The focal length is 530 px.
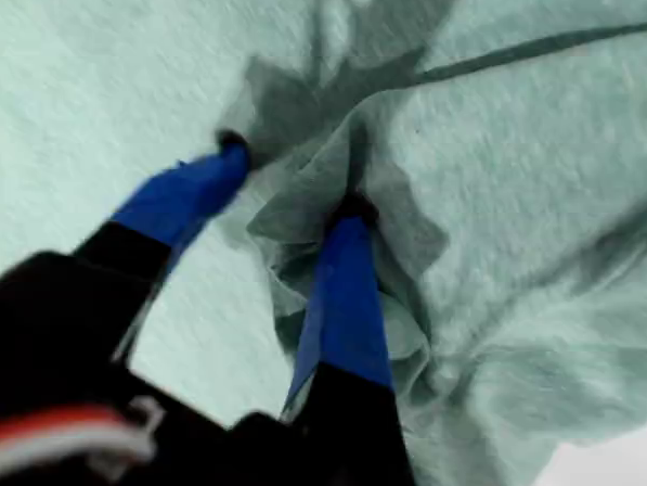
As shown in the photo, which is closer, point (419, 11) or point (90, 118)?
point (419, 11)

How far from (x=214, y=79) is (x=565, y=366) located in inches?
4.97

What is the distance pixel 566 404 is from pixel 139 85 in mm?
156

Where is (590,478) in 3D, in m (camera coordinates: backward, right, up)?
(-0.174, 0.087, -0.077)

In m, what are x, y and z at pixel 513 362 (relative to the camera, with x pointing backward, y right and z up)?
(-0.150, 0.053, -0.034)

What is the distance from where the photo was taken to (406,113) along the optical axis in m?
0.125

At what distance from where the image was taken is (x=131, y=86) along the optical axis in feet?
0.547

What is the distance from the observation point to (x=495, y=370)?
0.151 metres

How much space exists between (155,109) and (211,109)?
0.020m

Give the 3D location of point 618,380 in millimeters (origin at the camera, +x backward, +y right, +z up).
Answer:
(-138, 76, -35)

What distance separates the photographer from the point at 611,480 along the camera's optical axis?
172 millimetres

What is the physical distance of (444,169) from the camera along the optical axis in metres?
0.128

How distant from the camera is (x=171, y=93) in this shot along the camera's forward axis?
0.534 feet

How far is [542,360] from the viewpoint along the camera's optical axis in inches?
5.76

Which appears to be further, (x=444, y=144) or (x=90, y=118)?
(x=90, y=118)

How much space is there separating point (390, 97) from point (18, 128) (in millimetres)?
142

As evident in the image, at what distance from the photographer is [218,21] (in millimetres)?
147

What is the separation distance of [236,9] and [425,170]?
6.7 centimetres

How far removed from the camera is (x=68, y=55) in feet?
0.558

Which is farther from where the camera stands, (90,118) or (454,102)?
(90,118)

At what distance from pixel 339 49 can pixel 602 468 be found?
0.499 ft
